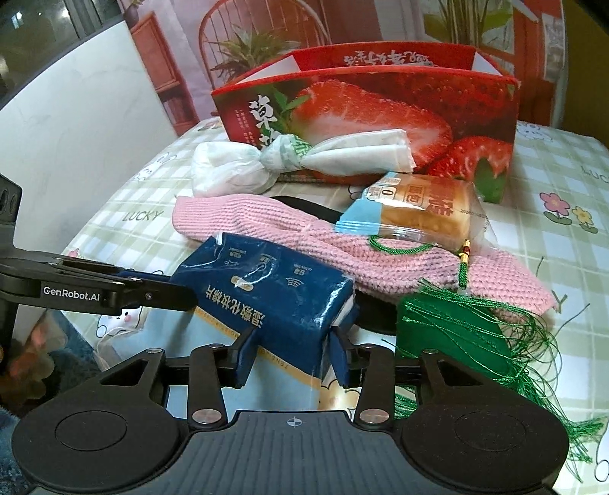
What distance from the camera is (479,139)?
0.190 metres

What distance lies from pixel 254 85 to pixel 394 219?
19.6cm

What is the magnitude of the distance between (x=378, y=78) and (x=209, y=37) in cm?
68.8

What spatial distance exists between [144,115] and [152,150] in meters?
0.169

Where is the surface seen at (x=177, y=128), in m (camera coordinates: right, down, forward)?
(-0.453, -0.549, 0.985)

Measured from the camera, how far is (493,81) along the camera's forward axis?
0.143m

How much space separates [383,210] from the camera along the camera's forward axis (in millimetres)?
180

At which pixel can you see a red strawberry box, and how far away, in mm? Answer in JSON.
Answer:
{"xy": [381, 114], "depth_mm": 220}

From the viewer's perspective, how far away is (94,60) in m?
0.717

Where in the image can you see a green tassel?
(457, 331)

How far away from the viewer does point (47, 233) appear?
881 mm

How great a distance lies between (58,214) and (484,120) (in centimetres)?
136.6

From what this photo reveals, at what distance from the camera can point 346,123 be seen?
0.243 m

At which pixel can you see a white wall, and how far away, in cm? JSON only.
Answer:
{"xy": [69, 133], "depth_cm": 80.7}

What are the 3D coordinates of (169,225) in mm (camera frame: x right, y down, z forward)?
(-157, -51, 343)

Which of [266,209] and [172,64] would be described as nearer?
[266,209]

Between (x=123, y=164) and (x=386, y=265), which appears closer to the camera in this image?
(x=386, y=265)

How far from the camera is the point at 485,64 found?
8.40 inches

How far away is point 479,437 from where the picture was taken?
4.1 centimetres

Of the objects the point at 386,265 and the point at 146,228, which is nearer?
the point at 386,265

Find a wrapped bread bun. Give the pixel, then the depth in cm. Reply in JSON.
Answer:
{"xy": [419, 213], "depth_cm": 16.9}
